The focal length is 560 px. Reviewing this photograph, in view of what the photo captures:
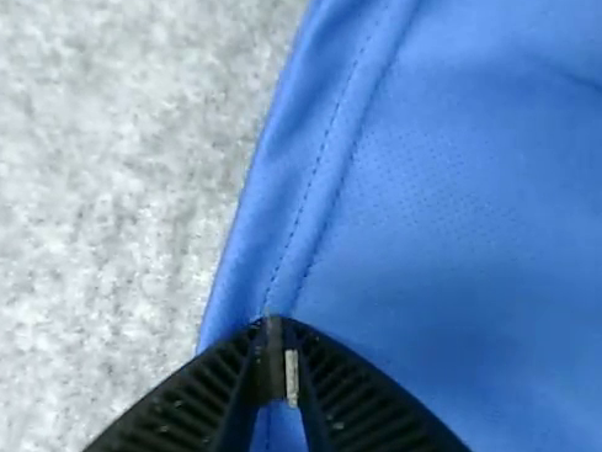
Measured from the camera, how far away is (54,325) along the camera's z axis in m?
0.130

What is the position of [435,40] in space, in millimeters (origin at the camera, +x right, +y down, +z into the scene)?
(26, -36, 109)

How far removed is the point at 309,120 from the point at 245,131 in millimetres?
15

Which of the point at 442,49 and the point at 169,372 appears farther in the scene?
the point at 169,372

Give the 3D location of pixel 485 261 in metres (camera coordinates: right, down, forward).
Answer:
(0.039, 0.008, 0.119)

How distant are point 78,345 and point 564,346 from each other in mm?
110

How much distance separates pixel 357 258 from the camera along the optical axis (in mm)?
120

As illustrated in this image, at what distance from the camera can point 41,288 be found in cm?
12.7

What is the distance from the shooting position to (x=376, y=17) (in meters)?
0.108

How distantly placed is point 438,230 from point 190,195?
2.11 inches

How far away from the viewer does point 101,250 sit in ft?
0.409

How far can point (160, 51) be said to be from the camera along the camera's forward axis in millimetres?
113

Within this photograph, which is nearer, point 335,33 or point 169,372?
point 335,33

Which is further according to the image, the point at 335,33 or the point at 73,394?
the point at 73,394

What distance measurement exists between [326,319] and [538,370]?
0.048 m

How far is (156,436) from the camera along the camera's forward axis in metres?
0.089

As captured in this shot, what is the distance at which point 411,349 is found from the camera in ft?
0.405
